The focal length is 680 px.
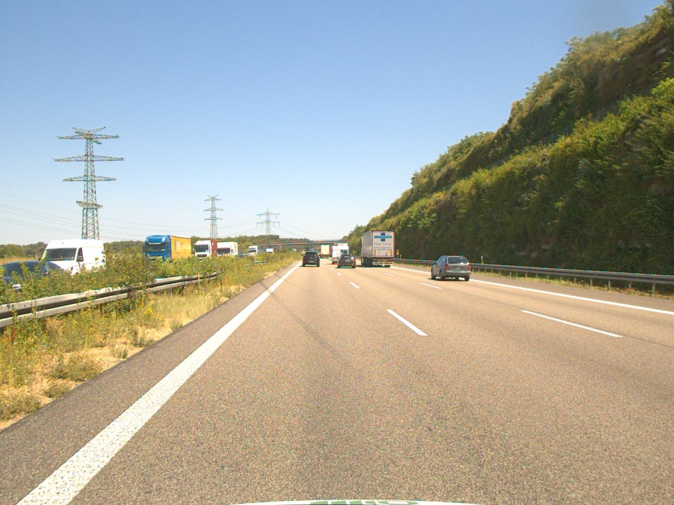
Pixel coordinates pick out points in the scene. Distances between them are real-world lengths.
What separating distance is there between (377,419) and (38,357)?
492 cm

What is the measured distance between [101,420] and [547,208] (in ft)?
146

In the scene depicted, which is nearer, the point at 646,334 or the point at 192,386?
the point at 192,386

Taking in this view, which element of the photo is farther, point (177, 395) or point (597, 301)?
point (597, 301)

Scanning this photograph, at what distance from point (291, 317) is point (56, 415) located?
10.4 m

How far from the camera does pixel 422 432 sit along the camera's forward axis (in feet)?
19.2

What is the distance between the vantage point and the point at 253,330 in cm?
1354

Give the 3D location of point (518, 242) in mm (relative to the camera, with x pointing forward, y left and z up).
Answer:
(54257, -14413, 780)

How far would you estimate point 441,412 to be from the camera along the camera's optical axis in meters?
6.68

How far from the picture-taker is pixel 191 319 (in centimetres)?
1585

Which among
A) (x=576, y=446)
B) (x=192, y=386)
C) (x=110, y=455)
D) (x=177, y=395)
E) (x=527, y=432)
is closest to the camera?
(x=110, y=455)

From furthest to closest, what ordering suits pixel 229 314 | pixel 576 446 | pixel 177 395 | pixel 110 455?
pixel 229 314 → pixel 177 395 → pixel 576 446 → pixel 110 455

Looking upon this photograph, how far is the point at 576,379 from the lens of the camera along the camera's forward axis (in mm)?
8440

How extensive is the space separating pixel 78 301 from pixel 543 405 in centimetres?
884

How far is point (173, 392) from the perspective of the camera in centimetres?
751

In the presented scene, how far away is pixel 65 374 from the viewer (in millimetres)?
8215

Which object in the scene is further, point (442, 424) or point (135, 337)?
point (135, 337)

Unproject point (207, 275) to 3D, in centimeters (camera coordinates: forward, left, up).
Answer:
(2632, 504, -84)

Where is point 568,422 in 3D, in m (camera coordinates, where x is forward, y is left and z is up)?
(6.27, -2.12, -1.49)

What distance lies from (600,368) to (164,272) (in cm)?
1577

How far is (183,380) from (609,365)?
5787mm

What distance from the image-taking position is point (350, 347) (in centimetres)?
1114

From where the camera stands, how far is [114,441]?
18.0ft
